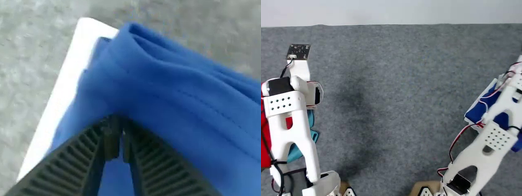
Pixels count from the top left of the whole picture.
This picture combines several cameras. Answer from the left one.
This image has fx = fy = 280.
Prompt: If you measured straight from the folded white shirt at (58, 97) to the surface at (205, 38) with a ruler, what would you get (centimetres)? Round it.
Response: 9 centimetres.

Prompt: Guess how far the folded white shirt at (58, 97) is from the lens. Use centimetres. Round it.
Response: 15 centimetres.

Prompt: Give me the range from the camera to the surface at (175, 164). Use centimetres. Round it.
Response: 10 centimetres.

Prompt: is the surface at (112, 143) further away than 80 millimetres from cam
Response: Yes.

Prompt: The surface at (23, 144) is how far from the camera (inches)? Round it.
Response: 6 inches.

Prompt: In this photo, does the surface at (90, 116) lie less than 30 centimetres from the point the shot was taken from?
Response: Yes.

